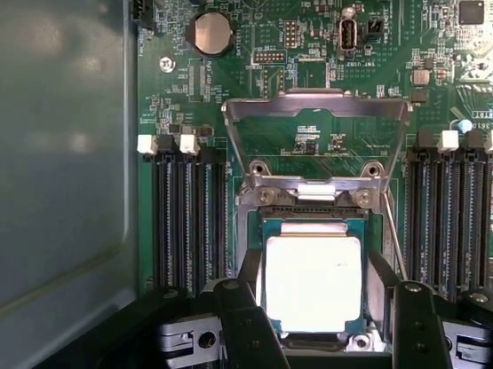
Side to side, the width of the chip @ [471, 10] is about 1 cm.
